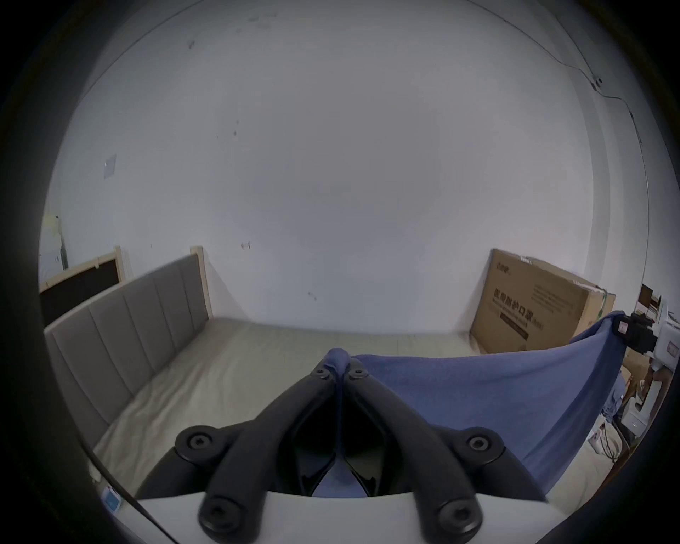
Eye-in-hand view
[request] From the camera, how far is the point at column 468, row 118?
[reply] about 668 mm
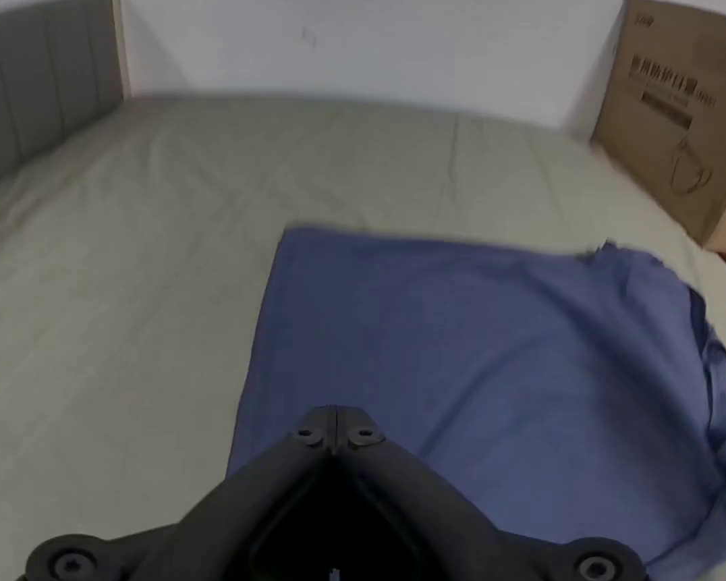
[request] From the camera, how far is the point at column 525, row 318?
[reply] about 413 mm
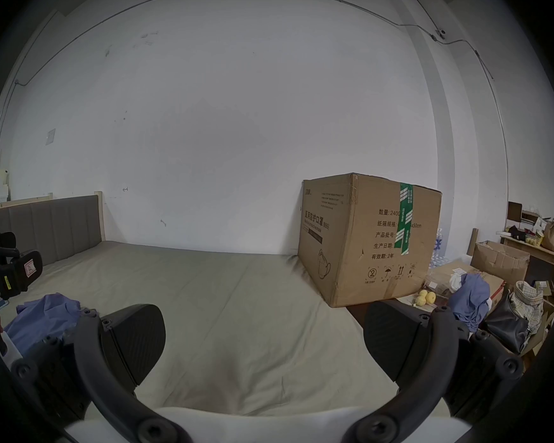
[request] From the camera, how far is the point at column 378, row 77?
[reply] about 1040 mm
